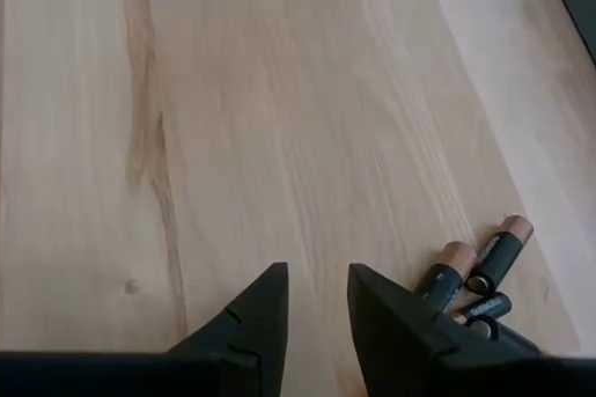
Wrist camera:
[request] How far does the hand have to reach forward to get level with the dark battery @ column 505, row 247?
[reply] 5.6cm from the fingertips.
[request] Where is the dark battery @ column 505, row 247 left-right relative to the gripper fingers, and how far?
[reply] 8.8cm right or so.
